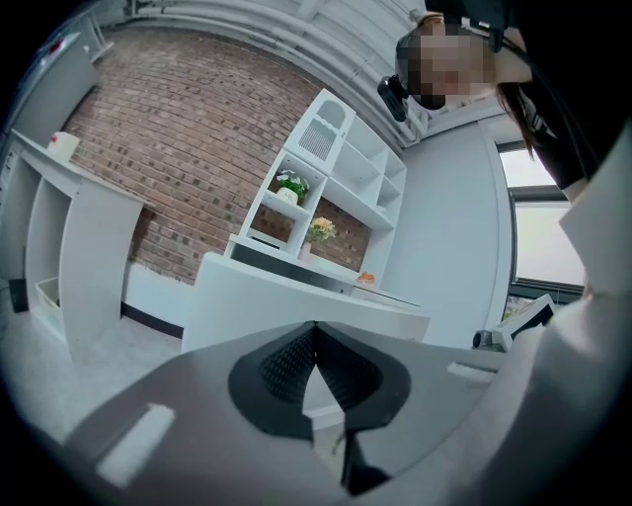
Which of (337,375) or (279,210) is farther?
(279,210)

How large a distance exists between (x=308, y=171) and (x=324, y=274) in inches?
25.07

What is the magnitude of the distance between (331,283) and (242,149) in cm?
103.2

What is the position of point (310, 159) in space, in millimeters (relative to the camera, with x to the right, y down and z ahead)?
(-27, -492, 736)

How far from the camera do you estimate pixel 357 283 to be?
48.3cm

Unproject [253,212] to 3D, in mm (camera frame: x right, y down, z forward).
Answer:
(-282, -170, 638)

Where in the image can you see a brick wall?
(167, 148)

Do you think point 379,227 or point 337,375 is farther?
point 379,227

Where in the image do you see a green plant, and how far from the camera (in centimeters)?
[289, 186], 75.9 centimeters

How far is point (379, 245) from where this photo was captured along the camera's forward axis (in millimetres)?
1192

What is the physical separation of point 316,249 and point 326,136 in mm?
784

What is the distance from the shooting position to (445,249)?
3.292 feet

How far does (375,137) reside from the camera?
100.2 centimetres

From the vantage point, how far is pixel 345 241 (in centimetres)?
129.3

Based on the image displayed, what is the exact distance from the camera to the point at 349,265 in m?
1.335

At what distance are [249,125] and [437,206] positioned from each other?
1.732 meters

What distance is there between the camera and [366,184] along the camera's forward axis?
1.125 metres

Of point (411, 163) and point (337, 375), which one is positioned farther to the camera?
point (411, 163)

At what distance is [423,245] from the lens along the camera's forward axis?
1188 mm
